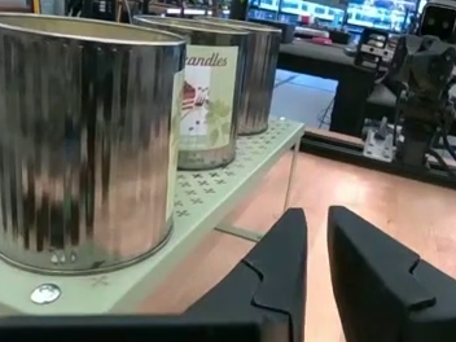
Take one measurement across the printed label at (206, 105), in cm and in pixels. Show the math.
Physical size ≈ 6.5 cm
Edges: (203, 150), (212, 46)
Size in pixels = √((212 - 203)² + (150 - 46)²) = 104 px
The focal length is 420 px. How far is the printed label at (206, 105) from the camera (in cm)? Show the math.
Distance from the camera = focal length × physical size / size in pixels = 420 × 6.5 / 104 = 26.2 cm
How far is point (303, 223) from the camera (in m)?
0.10
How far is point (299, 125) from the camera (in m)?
0.41
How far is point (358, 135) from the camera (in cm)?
109.8
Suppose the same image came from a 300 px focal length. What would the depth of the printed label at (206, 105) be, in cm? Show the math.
Distance from the camera = focal length × physical size / size in pixels = 300 × 6.5 / 104 = 18.8 cm
